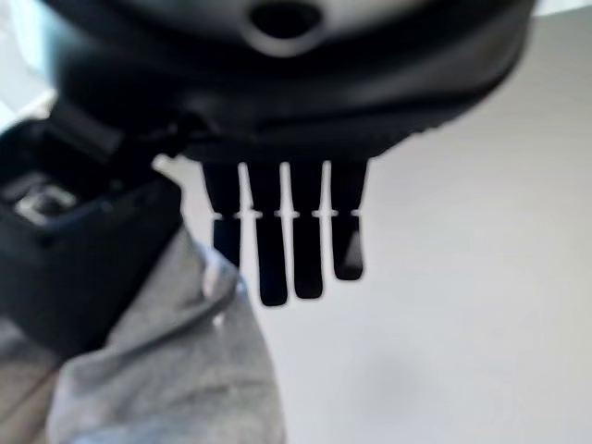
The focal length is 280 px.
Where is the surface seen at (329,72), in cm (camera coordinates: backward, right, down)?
(-5.1, 0.6, -2.9)

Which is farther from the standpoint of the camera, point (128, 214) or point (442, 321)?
point (442, 321)

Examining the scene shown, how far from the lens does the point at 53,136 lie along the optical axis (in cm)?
6.1

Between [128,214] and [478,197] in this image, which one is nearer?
[128,214]

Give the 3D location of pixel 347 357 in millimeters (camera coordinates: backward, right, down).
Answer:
(-513, 96, 230)

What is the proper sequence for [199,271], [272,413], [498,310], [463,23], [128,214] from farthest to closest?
[498,310], [272,413], [199,271], [128,214], [463,23]

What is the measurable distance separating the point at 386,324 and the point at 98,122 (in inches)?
20.88

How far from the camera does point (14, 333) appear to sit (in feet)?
0.289

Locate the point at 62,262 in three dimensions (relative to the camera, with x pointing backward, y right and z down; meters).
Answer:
(-0.076, -0.063, 0.008)

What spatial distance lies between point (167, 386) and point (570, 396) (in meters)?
0.544

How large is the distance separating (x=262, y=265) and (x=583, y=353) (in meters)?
0.535

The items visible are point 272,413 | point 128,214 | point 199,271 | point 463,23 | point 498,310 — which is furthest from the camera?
point 498,310

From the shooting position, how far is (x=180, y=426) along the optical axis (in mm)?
95

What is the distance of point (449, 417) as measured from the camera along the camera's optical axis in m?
0.431

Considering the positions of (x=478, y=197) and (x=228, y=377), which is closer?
(x=228, y=377)

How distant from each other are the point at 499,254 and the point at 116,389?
57.5 centimetres

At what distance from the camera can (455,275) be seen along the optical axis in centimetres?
49.9

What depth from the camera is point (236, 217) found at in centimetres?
11.3

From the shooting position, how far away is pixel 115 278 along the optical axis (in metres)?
0.079

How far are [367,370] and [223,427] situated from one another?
0.457m

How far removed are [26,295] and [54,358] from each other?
0.030 m

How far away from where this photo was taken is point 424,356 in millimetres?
472

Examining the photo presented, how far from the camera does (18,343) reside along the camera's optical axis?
89 millimetres
